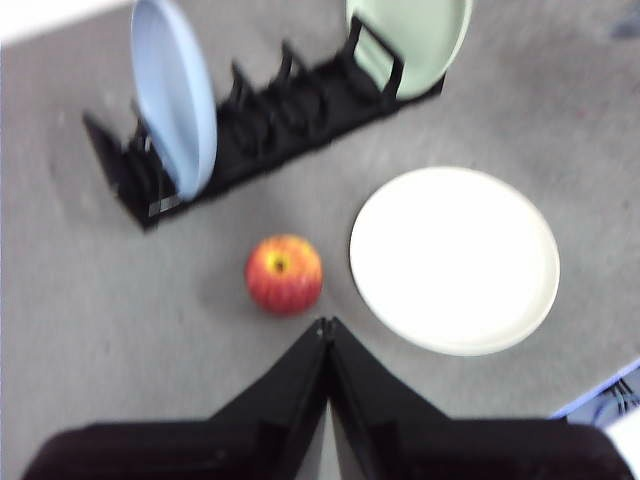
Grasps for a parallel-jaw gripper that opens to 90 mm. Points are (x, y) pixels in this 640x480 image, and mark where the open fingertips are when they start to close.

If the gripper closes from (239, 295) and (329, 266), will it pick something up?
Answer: Yes

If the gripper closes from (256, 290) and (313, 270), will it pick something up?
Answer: No

